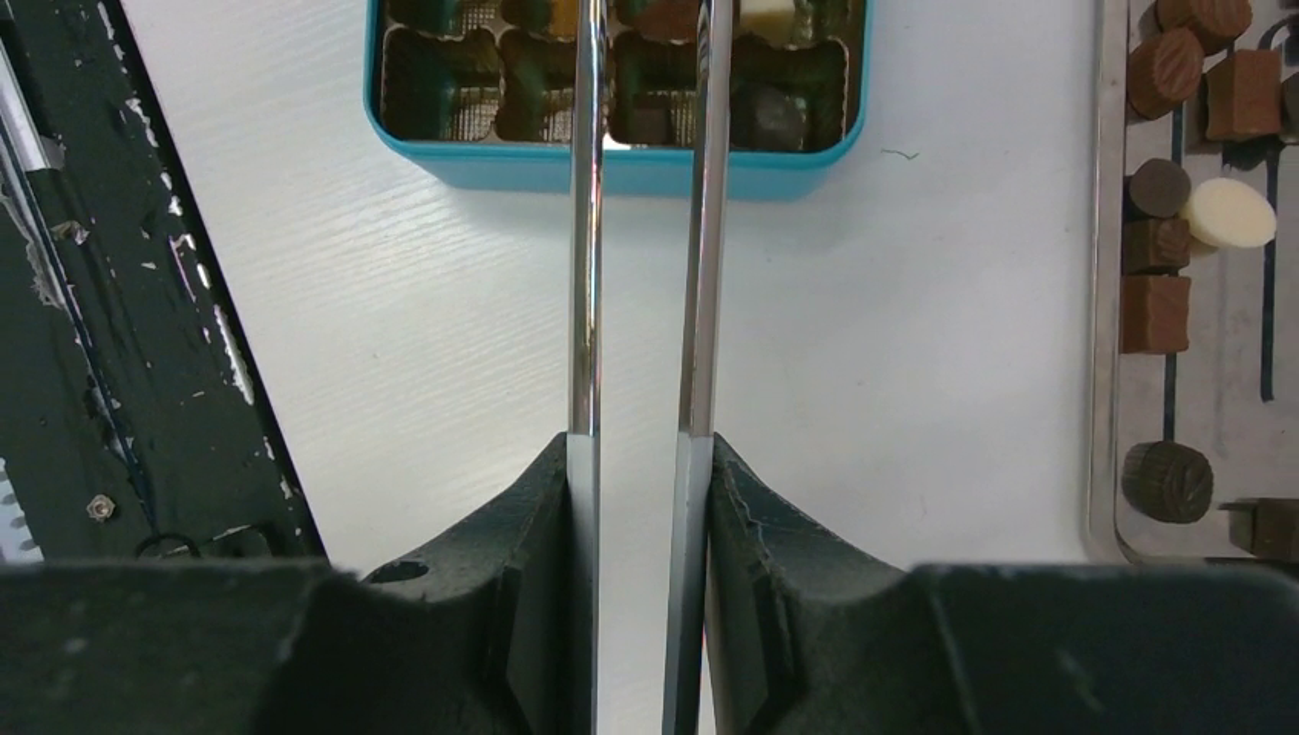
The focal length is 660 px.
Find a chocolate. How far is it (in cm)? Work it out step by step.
Location: (1166, 481)
Opposite edges: (1167, 441), (1167, 522)
Size in pixels = 522 - 441 = 81 px
Real size ~ 3.6 cm
Distance from the camera = focal length * real size / size in pixels = 660 * 3.6 / 81 = 29.3 cm
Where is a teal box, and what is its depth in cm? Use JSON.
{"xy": [471, 60], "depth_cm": 27.3}
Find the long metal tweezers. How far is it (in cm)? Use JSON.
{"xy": [705, 167], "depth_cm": 11.4}
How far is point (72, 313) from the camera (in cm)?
29.4
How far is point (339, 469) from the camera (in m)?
0.297
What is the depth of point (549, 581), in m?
0.085
